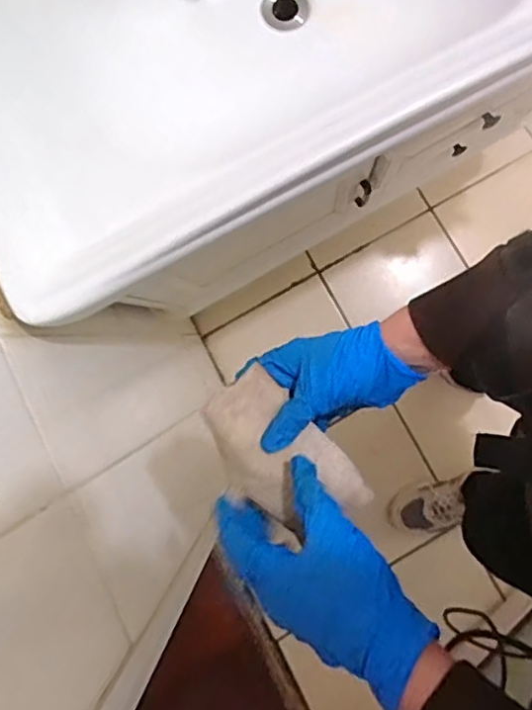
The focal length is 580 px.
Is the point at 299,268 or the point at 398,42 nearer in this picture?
the point at 398,42

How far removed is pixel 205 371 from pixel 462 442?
593 millimetres

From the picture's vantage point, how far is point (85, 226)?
0.60 metres

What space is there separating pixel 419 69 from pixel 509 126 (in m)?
0.53

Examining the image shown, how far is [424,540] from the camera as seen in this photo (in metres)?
1.35

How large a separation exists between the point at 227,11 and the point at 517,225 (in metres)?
0.96

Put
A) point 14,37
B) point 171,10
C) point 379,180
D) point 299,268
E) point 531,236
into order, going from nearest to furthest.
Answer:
point 531,236 → point 14,37 → point 171,10 → point 379,180 → point 299,268

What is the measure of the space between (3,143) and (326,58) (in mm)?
428

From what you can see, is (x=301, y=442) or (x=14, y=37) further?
(x=14, y=37)

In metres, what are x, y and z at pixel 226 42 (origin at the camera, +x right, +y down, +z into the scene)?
(-0.055, -0.418, 0.710)

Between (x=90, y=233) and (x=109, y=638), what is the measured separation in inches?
13.80

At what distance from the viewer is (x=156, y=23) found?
66.8 cm

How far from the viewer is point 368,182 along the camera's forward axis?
2.594ft

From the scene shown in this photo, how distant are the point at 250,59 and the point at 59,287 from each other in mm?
413

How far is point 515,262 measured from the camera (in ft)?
1.25

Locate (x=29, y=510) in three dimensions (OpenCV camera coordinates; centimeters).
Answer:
(-17.1, 10.7, 47.3)

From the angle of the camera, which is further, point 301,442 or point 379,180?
point 379,180

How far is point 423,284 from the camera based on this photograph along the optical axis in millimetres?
1385

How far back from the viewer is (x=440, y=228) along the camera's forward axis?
134.3 cm

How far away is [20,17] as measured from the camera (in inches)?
23.11

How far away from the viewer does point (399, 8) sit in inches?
26.23

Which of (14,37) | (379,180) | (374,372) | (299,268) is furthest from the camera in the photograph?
(299,268)

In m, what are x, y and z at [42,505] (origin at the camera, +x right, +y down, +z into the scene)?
(-0.168, 0.107, 0.488)
